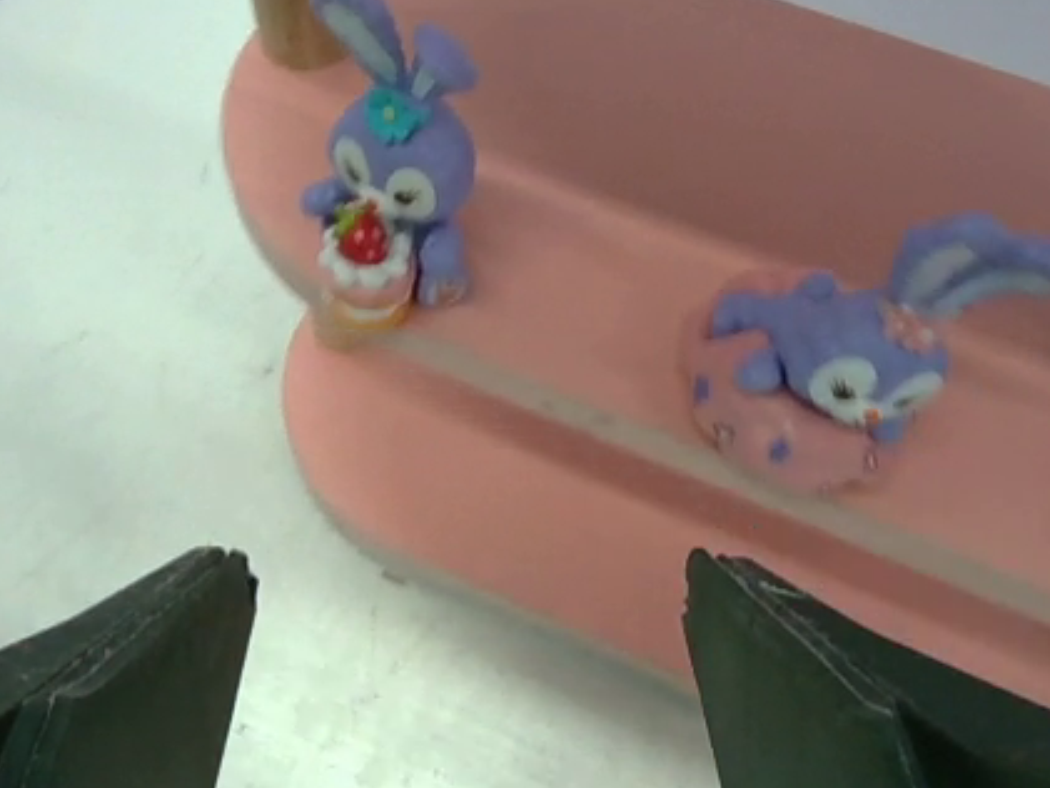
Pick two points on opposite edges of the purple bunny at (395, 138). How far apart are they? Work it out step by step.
True span ~ 3.5 cm
Edge pixels: (330, 136), (472, 141)
Span in pixels = sqrt((472 - 330)**2 + (141 - 136)**2) = 142 px
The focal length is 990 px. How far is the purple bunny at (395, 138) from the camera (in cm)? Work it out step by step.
Distance from the camera = focal length * true span / span in pixels = 990 * 3.5 / 142 = 24.4 cm
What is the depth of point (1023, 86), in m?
0.32
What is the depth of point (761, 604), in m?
0.12
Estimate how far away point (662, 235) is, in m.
0.28
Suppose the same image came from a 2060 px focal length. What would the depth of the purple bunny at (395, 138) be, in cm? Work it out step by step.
Distance from the camera = focal length * true span / span in pixels = 2060 * 3.5 / 142 = 50.8 cm
